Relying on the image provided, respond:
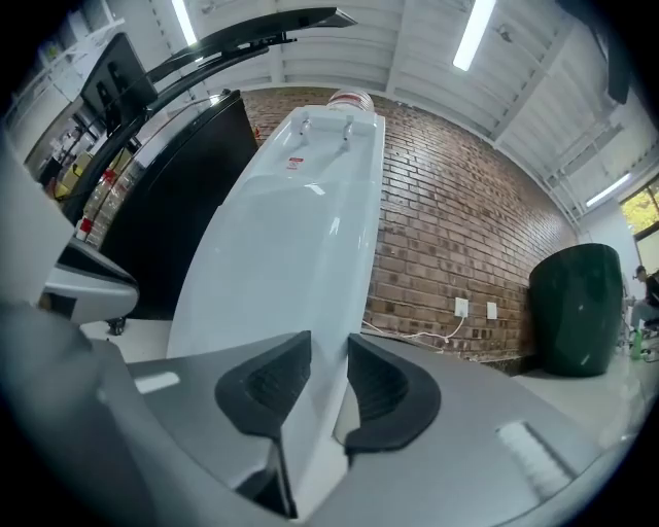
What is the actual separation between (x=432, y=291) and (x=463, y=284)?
0.21 meters

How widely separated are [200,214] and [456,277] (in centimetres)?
122.1

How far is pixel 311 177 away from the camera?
1.015ft

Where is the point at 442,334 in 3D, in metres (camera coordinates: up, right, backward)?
(-0.322, 0.495, -0.567)

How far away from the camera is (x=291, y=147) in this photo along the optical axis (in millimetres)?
341

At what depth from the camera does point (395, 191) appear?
0.76 m

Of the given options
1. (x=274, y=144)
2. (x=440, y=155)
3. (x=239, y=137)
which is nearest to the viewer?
(x=274, y=144)

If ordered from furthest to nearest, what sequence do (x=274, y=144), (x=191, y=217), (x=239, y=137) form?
(x=239, y=137), (x=191, y=217), (x=274, y=144)

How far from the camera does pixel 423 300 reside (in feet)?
2.00

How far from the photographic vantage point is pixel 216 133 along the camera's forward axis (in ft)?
1.50

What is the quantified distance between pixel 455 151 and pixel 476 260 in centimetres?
100.9

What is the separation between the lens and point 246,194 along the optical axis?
26.6 cm

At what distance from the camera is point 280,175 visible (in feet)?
1.01

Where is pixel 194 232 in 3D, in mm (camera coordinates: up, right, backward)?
(126, -582, -534)

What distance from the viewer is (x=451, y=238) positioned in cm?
70.3

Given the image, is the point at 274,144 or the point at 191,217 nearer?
the point at 274,144

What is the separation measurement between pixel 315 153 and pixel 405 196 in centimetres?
61.4

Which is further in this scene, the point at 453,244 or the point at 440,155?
the point at 440,155

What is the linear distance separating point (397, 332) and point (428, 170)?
39.32 inches

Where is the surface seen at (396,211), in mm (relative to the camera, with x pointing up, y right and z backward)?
(250, 332, -725)

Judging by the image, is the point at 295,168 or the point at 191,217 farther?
the point at 191,217

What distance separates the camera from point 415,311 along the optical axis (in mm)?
594

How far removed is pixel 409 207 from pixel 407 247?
0.23 meters
